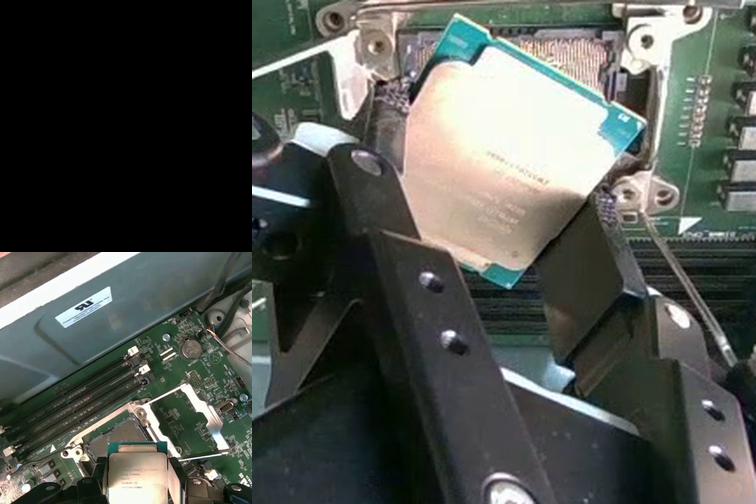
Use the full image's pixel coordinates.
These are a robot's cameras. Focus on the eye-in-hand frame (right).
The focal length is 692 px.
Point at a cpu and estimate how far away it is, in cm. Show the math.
Pixel: (514, 151)
Endpoints: (407, 108), (578, 206)
Size in the image = sqrt((578 - 407)^2 + (206 - 108)^2) = 197 px
Physical size ≈ 4.3 cm
Distance from the camera = focal length * physical size / size in the image = 692 * 4.3 / 197 = 15.1 cm
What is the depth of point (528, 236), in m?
0.16
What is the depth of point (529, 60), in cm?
13.6
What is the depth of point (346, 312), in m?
0.09
